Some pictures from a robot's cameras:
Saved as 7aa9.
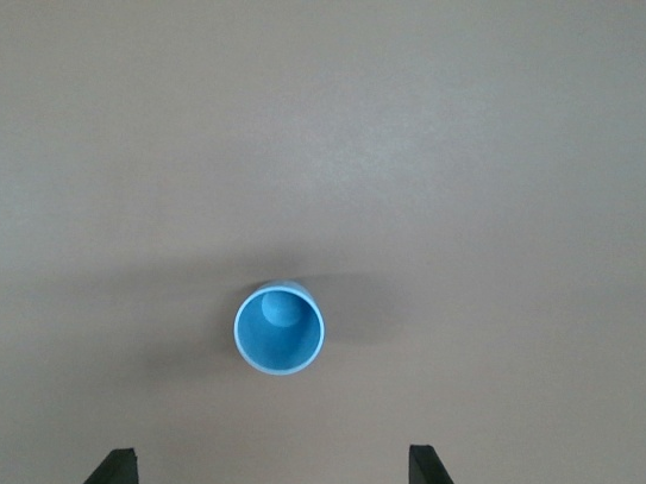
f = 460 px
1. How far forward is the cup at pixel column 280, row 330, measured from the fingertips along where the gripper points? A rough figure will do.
approximately 33 cm
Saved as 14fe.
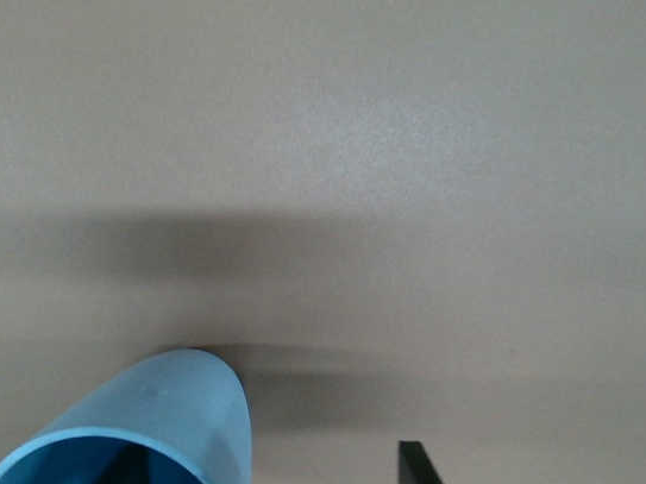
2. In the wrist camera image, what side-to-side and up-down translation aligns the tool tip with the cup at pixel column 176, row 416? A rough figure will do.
left 3 cm and up 2 cm
